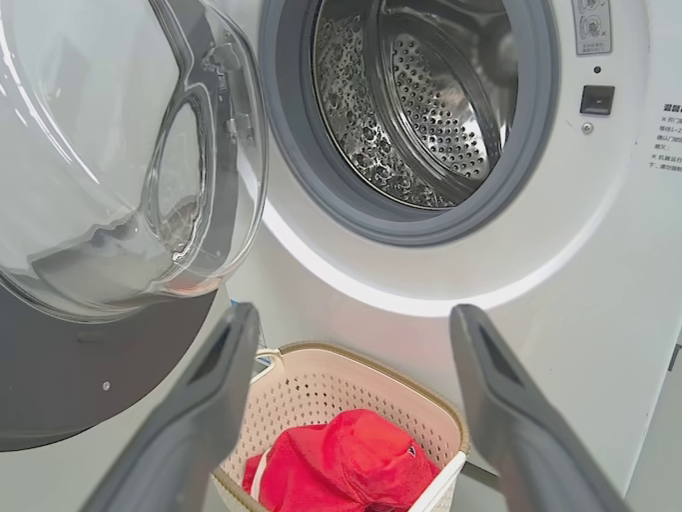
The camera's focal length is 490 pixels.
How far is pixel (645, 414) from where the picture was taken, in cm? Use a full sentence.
Measured from the camera, pixel (645, 414) is 37.3 centimetres away.
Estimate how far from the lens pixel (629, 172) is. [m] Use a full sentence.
Along the camera's viewing axis, pixel (629, 172) is 0.317 metres out.
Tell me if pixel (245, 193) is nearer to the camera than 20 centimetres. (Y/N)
N.
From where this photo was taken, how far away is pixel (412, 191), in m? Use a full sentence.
Seen from the camera, pixel (412, 191) lies at a depth of 0.445 metres.
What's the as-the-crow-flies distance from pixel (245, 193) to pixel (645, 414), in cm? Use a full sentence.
As the crow flies, pixel (245, 193) to pixel (645, 414) is 35.8 centimetres.
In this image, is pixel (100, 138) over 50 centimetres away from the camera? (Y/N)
N.
